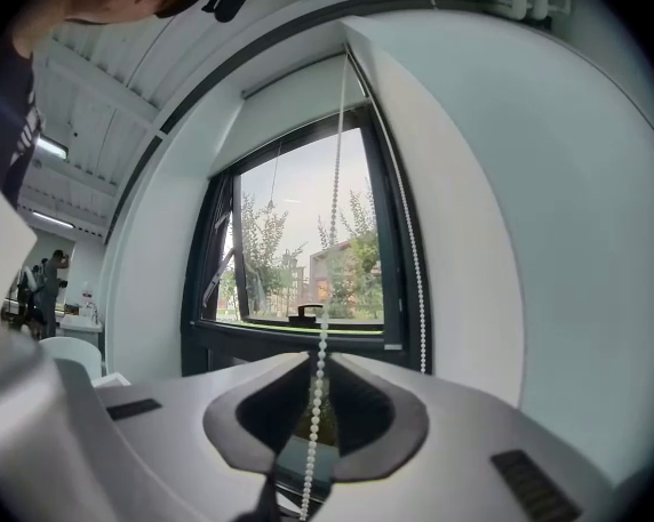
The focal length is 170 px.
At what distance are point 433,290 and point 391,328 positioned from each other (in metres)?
0.106

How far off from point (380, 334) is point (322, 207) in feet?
1.561

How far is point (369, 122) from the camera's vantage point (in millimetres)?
451

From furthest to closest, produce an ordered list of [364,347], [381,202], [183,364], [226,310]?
[226,310] → [183,364] → [381,202] → [364,347]

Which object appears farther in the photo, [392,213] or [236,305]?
[236,305]

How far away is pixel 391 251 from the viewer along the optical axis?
1.105 ft

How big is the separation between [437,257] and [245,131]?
909 mm

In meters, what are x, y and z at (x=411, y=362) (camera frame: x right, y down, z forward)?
(0.140, 0.166, 0.242)

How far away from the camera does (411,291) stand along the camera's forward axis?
0.275m

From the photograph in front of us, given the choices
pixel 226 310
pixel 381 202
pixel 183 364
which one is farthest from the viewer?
pixel 226 310

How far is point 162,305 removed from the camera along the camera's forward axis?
44.7 cm

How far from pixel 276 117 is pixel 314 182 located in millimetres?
338

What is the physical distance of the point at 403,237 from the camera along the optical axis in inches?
12.13

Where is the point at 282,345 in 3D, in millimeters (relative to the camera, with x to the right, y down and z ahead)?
(-104, 201, 375)

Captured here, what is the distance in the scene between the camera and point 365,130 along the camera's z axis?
0.452 meters

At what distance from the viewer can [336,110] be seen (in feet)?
1.587

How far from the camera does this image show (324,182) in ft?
2.067

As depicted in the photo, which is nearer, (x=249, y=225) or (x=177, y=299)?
(x=177, y=299)

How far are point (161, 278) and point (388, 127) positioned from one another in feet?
2.771

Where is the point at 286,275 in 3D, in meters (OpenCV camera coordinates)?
(-0.159, 0.058, 0.661)

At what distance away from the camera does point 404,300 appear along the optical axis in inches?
12.22

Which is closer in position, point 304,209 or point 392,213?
point 392,213

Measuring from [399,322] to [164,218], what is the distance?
80.3 cm
